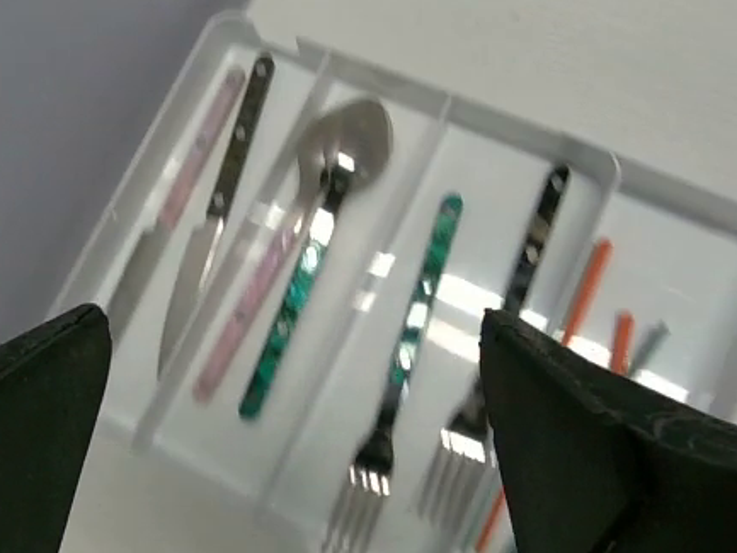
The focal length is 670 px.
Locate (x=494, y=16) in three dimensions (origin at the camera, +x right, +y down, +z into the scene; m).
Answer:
(0.081, -0.168, 0.430)

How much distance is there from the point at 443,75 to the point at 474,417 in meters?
0.21

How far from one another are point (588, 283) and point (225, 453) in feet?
0.76

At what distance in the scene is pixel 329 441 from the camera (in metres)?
0.39

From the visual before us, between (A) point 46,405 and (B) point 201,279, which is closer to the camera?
(A) point 46,405

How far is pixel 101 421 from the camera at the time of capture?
404 mm

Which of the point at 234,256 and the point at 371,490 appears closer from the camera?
the point at 371,490

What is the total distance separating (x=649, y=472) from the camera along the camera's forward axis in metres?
0.07

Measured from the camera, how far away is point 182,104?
0.42 metres

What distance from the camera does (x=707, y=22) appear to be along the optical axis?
41.7 cm

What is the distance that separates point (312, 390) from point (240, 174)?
143mm

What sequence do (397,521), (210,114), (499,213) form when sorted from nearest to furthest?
(397,521) < (499,213) < (210,114)

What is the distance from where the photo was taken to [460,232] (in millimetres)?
403

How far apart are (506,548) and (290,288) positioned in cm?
18.7

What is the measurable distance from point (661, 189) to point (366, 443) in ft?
0.73

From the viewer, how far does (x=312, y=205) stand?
16.29 inches

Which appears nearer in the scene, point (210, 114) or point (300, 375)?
point (300, 375)

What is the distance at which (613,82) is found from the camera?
1.361 ft

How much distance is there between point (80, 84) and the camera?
1.244 ft

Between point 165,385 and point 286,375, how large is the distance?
0.240 feet

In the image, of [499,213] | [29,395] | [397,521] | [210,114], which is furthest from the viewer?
[210,114]

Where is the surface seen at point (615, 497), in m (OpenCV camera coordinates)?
(0.029, 0.026, 0.083)

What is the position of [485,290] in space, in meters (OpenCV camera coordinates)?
(0.068, 0.008, 0.396)
